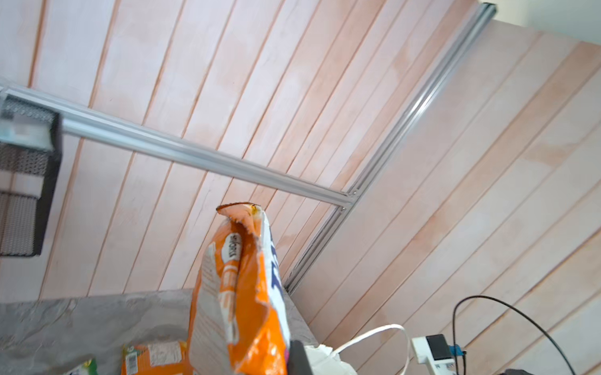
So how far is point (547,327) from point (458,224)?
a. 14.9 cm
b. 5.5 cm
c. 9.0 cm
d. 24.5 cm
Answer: d. 24.5 cm
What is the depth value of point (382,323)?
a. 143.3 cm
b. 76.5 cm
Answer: b. 76.5 cm
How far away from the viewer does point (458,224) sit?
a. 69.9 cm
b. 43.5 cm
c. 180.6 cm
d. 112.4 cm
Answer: a. 69.9 cm
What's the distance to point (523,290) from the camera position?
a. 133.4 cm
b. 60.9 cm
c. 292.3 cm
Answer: b. 60.9 cm
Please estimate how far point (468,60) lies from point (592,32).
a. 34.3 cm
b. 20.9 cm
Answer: b. 20.9 cm
